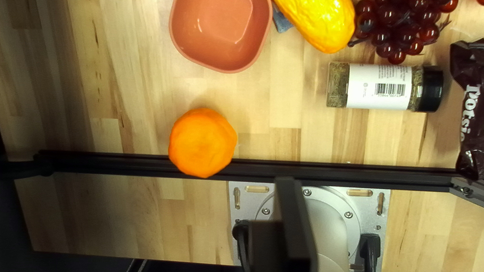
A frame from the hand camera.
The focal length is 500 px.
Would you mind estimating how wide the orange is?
0.070m
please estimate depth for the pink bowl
0.496m
